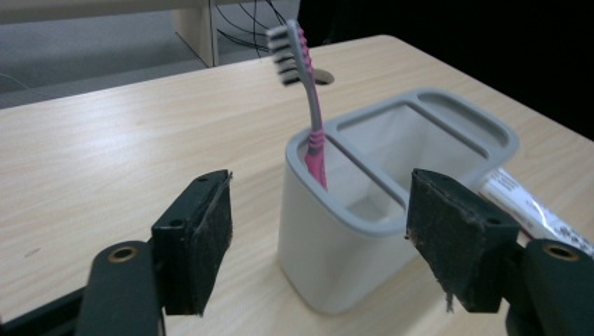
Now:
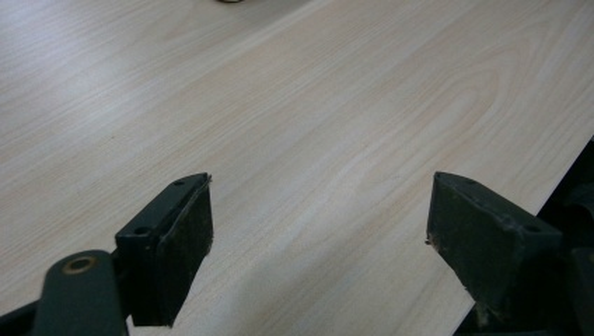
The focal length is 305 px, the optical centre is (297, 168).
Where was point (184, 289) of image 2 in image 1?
on the gripper
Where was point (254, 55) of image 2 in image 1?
out of view
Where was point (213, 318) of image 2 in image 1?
out of view
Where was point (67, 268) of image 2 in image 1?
on the gripper
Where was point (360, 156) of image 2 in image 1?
out of view
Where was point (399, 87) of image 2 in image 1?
out of view
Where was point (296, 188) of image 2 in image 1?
out of view
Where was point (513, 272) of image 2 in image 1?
on the gripper
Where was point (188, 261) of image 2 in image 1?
on the gripper
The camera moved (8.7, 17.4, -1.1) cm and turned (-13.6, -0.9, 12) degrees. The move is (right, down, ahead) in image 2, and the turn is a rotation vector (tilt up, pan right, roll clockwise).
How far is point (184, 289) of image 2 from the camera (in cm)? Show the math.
Match in image 1: it moves with the camera, so can't triangulate
Estimated depth ≈ 7.7 cm
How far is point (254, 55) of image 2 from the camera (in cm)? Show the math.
Match in image 1: out of view, so can't triangulate
Estimated depth ≈ 20.6 cm
